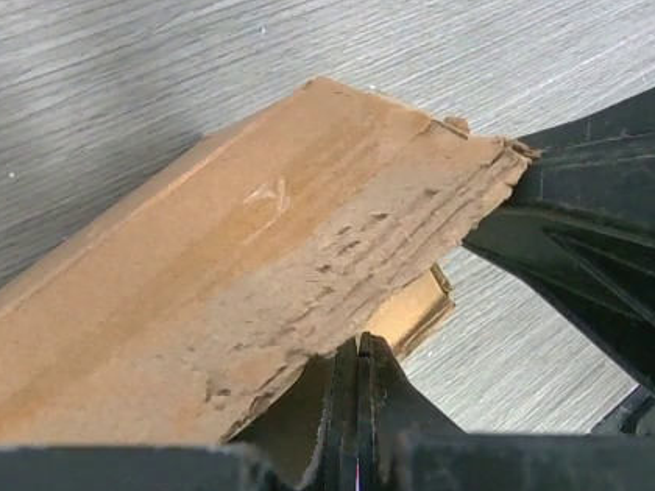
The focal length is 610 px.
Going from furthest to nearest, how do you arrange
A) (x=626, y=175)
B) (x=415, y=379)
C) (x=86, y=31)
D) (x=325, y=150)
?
(x=415, y=379)
(x=86, y=31)
(x=325, y=150)
(x=626, y=175)

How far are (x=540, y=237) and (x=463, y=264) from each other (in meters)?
0.188

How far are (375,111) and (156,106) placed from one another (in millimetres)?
129

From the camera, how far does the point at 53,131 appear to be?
0.213 metres

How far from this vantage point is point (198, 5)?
0.768ft

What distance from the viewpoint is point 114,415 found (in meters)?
0.093

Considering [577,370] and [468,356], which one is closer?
[468,356]

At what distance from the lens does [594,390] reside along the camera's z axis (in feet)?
1.156

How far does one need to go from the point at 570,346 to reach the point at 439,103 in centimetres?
16.0

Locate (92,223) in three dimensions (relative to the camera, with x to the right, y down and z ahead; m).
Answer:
(-0.081, -0.007, 0.217)

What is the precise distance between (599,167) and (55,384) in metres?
0.094

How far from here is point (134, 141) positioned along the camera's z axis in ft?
0.739

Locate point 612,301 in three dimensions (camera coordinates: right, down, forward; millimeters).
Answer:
(58, 11, 120)

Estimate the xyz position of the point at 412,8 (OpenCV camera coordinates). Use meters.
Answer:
(0.039, -0.107, 0.279)

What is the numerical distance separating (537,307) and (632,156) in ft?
0.818

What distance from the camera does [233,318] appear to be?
0.100 metres

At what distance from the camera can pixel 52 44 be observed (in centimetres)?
21.2

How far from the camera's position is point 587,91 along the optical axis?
1.100 ft

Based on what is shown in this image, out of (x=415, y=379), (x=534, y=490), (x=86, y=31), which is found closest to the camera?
(x=534, y=490)

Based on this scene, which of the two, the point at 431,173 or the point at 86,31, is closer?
the point at 431,173

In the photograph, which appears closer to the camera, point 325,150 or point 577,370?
point 325,150

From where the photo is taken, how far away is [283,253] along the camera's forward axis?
0.106 meters

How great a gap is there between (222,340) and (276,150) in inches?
1.75
